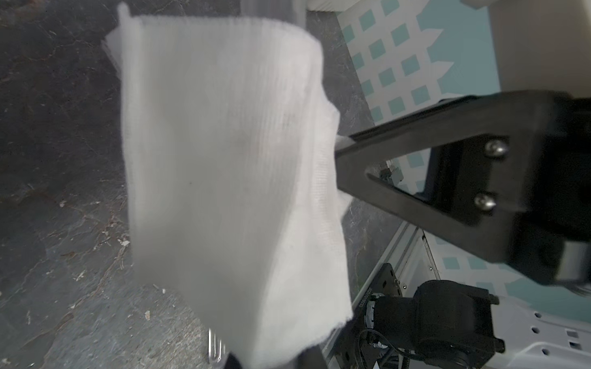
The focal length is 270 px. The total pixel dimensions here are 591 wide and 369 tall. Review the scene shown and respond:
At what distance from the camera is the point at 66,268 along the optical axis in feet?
0.551

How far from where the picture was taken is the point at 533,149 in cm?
10.7

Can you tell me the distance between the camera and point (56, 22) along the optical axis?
0.627ft

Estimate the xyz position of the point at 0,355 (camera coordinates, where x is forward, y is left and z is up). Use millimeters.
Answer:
(139, 166, -90)

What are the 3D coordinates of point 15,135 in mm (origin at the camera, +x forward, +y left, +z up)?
(161, 183, 30)

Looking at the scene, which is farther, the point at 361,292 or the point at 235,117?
the point at 361,292

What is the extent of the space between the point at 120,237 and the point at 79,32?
0.512 ft

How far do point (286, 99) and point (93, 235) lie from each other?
0.196 m

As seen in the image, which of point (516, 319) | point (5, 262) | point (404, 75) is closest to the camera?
point (5, 262)

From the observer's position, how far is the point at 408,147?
11.6cm

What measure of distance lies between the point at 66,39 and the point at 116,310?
0.196 m

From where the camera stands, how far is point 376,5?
569 mm

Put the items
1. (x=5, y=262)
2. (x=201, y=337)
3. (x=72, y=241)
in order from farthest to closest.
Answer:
(x=201, y=337) > (x=72, y=241) > (x=5, y=262)

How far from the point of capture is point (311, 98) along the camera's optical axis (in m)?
0.062

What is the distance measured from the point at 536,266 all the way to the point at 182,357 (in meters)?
0.231

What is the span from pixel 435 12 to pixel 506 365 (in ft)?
1.716

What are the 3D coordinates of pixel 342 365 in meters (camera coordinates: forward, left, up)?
(0.347, -0.058, -0.212)

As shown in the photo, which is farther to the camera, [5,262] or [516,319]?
[516,319]

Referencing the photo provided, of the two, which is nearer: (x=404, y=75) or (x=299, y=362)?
(x=299, y=362)

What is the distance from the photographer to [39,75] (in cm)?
17.7

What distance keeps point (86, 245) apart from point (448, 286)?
39.5 cm

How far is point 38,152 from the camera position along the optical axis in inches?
6.62

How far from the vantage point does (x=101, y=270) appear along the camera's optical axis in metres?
0.182
